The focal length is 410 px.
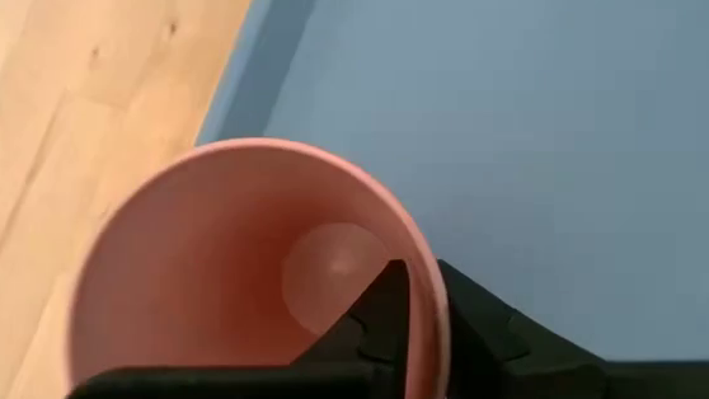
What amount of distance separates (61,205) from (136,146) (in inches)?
2.17

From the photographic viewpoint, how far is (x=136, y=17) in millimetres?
244

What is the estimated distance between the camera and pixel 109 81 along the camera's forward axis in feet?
0.795

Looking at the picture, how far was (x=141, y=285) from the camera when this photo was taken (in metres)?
0.109

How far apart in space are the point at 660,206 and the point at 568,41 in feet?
0.276

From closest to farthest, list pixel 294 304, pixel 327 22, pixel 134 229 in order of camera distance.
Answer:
pixel 134 229, pixel 294 304, pixel 327 22

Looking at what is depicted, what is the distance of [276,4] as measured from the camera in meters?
0.205

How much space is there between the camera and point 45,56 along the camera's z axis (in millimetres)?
256

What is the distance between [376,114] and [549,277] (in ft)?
0.356

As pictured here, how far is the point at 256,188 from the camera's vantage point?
11.6 cm

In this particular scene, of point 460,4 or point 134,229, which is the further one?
point 460,4

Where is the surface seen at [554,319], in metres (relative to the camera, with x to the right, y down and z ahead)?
(0.085, 0.051, 0.170)

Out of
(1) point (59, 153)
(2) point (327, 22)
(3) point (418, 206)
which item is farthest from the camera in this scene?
(1) point (59, 153)

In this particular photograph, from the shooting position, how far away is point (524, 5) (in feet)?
0.630

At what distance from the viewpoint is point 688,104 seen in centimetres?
16.9

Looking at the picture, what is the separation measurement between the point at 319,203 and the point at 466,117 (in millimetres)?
95

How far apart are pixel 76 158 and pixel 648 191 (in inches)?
11.52

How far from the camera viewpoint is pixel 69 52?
25.2 centimetres

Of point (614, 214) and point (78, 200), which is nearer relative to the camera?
point (614, 214)

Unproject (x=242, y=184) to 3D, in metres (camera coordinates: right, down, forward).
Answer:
(-0.030, -0.004, 0.111)

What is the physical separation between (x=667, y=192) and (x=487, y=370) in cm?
15.6

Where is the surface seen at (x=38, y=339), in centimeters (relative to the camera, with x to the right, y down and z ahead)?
(-16.9, 7.5, 22.7)

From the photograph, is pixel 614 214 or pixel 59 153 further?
pixel 59 153
